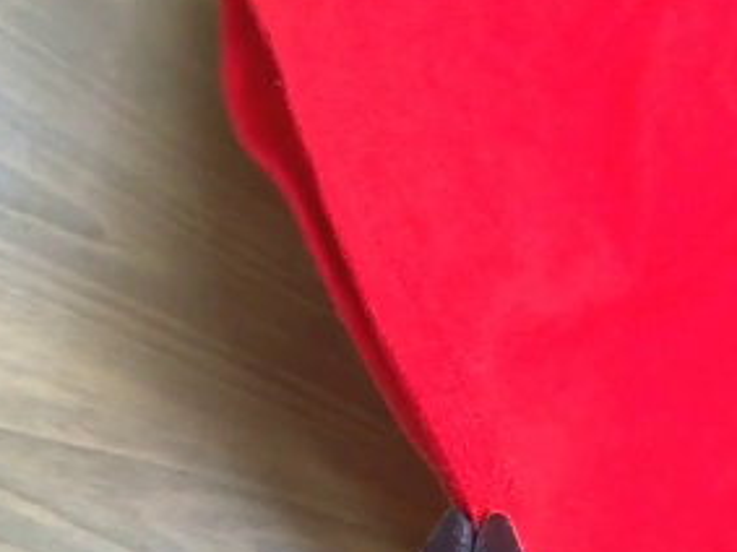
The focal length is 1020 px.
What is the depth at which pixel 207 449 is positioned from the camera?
33.5 centimetres

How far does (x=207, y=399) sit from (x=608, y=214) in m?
0.164

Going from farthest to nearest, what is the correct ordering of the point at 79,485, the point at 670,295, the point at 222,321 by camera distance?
the point at 670,295, the point at 222,321, the point at 79,485

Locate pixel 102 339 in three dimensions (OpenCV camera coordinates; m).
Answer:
(-0.079, 0.020, 0.322)

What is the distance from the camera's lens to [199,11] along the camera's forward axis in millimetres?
342

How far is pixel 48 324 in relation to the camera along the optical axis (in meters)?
0.315

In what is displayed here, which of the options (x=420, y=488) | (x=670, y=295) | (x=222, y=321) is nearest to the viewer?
(x=222, y=321)

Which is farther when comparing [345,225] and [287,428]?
[287,428]

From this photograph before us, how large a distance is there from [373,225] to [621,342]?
116 millimetres

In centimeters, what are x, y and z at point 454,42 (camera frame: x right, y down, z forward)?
(3.1, -8.0, 36.5)

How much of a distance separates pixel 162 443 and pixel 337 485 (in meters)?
0.063

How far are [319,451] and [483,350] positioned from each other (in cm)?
6.6

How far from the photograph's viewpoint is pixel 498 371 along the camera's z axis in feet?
1.153

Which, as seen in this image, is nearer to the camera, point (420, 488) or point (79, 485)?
point (79, 485)

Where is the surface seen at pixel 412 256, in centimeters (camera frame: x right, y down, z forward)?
(1.5, -0.6, 34.0)

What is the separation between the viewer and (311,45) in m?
0.336

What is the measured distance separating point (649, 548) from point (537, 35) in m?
0.200

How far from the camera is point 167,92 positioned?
336 millimetres

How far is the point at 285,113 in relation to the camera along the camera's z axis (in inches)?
12.92

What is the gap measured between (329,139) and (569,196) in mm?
99

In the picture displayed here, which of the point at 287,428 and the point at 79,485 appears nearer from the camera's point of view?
the point at 79,485

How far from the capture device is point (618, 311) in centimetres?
38.7

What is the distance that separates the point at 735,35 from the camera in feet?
1.424
